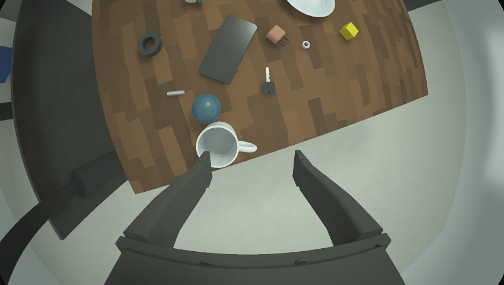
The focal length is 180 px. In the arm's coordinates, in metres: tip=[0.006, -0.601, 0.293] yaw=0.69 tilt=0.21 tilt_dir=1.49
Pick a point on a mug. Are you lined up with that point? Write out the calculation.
Mug: at (221, 144)
Spot straight below the gripper: (236, 130)
Offset right in the image ≈ -0.031 m
Offset up in the image ≈ -0.029 m
Image right, in the arm's axes = (cos(yaw), sin(yaw)) = (cos(0.69), sin(0.69)) = (0.771, 0.637)
Image up, in the arm's axes = (-sin(yaw), cos(yaw)) = (-0.637, 0.771)
Move = offset right × image right + offset up × image up = -0.031 × (0.771, 0.637) + (-0.029) × (-0.637, 0.771) = (-0.005, -0.042) m
Target = tip + move = (0.006, -0.601) + (-0.005, -0.042) = (0.001, -0.643) m
Distance to move = √((-0.005)² + (-0.042)²) = 0.042 m
Lined up (within 0.02 m)? 0.042 ≥ 0.02, so no
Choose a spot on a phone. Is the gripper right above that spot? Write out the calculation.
Phone: at (227, 49)
Spot straight below the gripper: (236, 130)
Offset right in the image ≈ -0.015 m
Offset up in the image ≈ 0.168 m
Image right, in the arm's axes = (cos(yaw), sin(yaw)) = (cos(0.69), sin(0.69)) = (0.771, 0.637)
Image up, in the arm's axes = (-sin(yaw), cos(yaw)) = (-0.637, 0.771)
Move = offset right × image right + offset up × image up = -0.015 × (0.771, 0.637) + 0.168 × (-0.637, 0.771) = (-0.119, 0.120) m
Target = tip + move = (0.006, -0.601) + (-0.119, 0.120) = (-0.113, -0.481) m
Distance to move = √((-0.119)² + 0.120²) = 0.169 m
Lined up (within 0.02 m)? 0.169 ≥ 0.02, so no
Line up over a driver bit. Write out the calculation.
Driver bit: at (176, 92)
Spot straight below the gripper: (236, 130)
Offset right in the image ≈ -0.122 m
Offset up in the image ≈ 0.083 m
Image right, in the arm's axes = (cos(yaw), sin(yaw)) = (cos(0.69), sin(0.69)) = (0.771, 0.637)
Image up, in the arm's axes = (-sin(yaw), cos(yaw)) = (-0.637, 0.771)
Move = offset right × image right + offset up × image up = -0.122 × (0.771, 0.637) + 0.083 × (-0.637, 0.771) = (-0.147, -0.014) m
Target = tip + move = (0.006, -0.601) + (-0.147, -0.014) = (-0.141, -0.615) m
Distance to move = √((-0.147)² + (-0.014)²) = 0.148 m
Lined up before moving (within 0.02 m)? 0.148 ≥ 0.02, so no
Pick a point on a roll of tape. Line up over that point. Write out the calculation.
Roll of tape: at (145, 40)
Spot straight below the gripper: (236, 130)
Offset right in the image ≈ -0.196 m
Offset up in the image ≈ 0.209 m
Image right, in the arm's axes = (cos(yaw), sin(yaw)) = (cos(0.69), sin(0.69)) = (0.771, 0.637)
Image up, in the arm's axes = (-sin(yaw), cos(yaw)) = (-0.637, 0.771)
Move = offset right × image right + offset up × image up = -0.196 × (0.771, 0.637) + 0.209 × (-0.637, 0.771) = (-0.284, 0.036) m
Target = tip + move = (0.006, -0.601) + (-0.284, 0.036) = (-0.278, -0.565) m
Distance to move = √((-0.284)² + 0.036²) = 0.286 m
Lined up before moving (within 0.02 m)? 0.286 ≥ 0.02, so no
